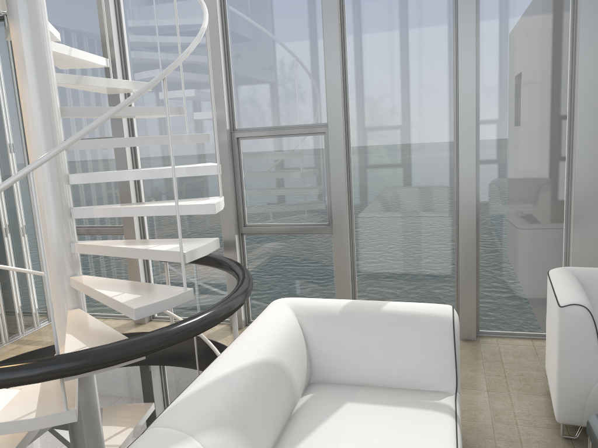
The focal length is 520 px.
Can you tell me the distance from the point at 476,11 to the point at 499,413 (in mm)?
2536

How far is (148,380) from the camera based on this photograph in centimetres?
463

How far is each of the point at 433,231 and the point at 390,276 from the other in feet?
1.54

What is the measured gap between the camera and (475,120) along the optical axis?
3513 millimetres

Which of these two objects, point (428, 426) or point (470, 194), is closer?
point (428, 426)

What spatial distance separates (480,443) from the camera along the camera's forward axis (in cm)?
256

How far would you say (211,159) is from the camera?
13.8ft

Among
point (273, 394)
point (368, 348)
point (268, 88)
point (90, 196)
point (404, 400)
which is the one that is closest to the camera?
point (273, 394)

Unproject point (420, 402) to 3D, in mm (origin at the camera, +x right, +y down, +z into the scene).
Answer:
(525, 772, 2233)

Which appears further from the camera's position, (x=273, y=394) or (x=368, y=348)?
(x=368, y=348)

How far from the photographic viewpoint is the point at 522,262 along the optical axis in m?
3.71

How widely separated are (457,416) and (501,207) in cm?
193

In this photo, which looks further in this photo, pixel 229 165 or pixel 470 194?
pixel 229 165

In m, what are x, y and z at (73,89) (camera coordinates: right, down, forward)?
(-1.93, -1.15, 4.44)

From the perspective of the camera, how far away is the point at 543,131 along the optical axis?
352 cm

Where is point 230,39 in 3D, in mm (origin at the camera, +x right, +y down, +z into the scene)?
(-528, -1423, 3987)

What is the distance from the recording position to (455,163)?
146 inches

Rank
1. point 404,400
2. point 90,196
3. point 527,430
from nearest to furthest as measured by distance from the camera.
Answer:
point 404,400 → point 527,430 → point 90,196

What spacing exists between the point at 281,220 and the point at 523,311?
193 cm

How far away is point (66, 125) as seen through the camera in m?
4.52

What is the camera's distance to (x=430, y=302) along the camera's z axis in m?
3.94

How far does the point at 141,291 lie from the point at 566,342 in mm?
2108

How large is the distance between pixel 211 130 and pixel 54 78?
1.39 metres
